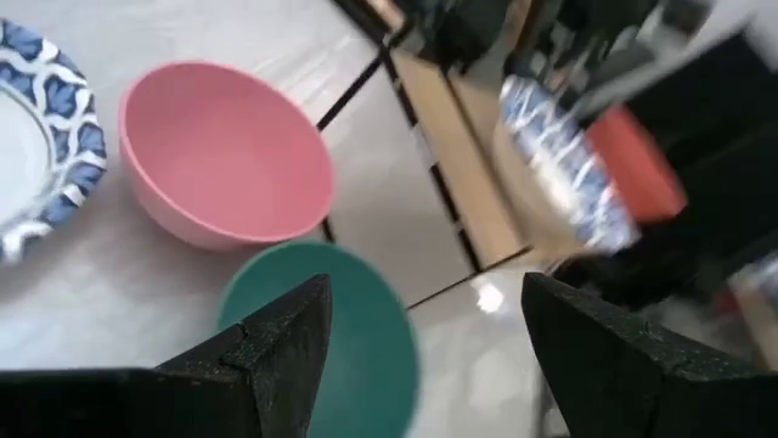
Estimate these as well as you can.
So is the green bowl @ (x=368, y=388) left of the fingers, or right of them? left
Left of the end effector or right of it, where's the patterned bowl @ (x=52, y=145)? left
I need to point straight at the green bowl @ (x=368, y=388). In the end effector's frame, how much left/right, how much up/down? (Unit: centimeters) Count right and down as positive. [-2.9, 16.7]
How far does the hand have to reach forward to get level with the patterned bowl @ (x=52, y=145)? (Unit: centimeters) 16.6
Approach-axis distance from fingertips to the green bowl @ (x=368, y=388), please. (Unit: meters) 0.144
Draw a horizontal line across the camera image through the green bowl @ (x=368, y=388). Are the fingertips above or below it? above
